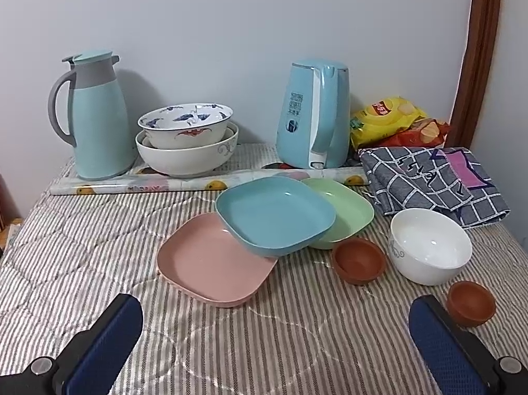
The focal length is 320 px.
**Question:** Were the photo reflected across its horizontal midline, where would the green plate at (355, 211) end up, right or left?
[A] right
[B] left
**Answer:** A

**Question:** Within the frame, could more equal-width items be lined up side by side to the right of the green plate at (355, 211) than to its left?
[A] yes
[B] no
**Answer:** B

